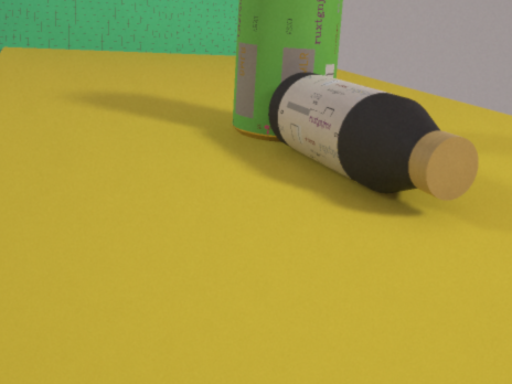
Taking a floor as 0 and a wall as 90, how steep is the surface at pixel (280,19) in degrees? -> 90
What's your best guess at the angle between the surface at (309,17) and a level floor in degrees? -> 90
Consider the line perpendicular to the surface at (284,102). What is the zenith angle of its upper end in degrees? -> 70
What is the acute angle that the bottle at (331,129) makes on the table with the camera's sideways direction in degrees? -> 67
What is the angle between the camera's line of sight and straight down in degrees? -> 73
